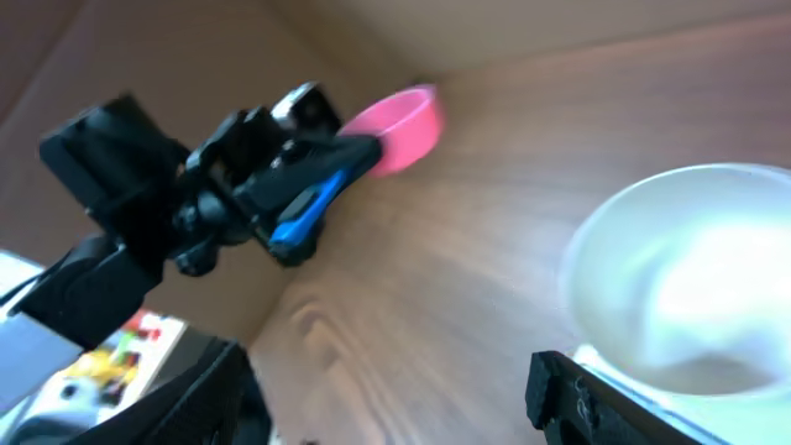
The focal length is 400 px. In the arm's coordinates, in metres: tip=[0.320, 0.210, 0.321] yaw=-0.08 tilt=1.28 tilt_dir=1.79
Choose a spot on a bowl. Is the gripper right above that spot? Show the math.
Bowl: at (692, 272)
Where the gripper would land: below the image
Gap right in the image ≈ 0.053 m
Gap up in the image ≈ 0.148 m
Image right, in the arm's axes = (cos(yaw), sin(yaw)) = (cos(-0.08), sin(-0.08)) = (0.997, -0.080)
Image up, in the arm's axes = (-sin(yaw), cos(yaw)) = (0.080, 0.997)
Move = gap right × image right + gap up × image up = 0.053 × (0.997, -0.080) + 0.148 × (0.080, 0.997) = (0.065, 0.143) m
New position = tip + move = (0.320, 0.210) + (0.065, 0.143) = (0.385, 0.353) m
Length of the move = √(0.065² + 0.143²) = 0.157 m
Lined up (within 0.02 m)? 0.157 ≥ 0.02, so no
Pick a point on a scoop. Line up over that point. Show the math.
Scoop: at (402, 127)
Where the gripper would land: below the image
Gap right in the image ≈ -0.024 m
Gap up in the image ≈ 0.153 m
Image right, in the arm's axes = (cos(yaw), sin(yaw)) = (cos(-0.08), sin(-0.08)) = (0.997, -0.080)
Image up, in the arm's axes = (-sin(yaw), cos(yaw)) = (0.080, 0.997)
Move = gap right × image right + gap up × image up = -0.024 × (0.997, -0.080) + 0.153 × (0.080, 0.997) = (-0.012, 0.154) m
New position = tip + move = (0.320, 0.210) + (-0.012, 0.154) = (0.308, 0.364) m
Length of the move = √((-0.012)² + 0.154²) = 0.154 m
Lined up before the move (within 0.02 m)? 0.154 ≥ 0.02, so no
